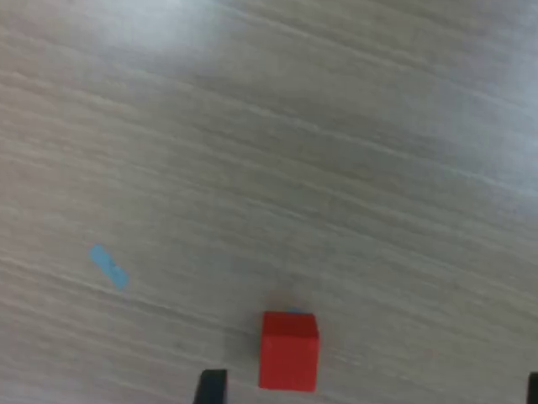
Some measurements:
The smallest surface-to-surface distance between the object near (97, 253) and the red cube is 6.6 cm.
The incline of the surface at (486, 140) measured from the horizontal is 0°.
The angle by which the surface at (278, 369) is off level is 1°.
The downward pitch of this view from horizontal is 80°.
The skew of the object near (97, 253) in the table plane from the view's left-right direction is 51°.
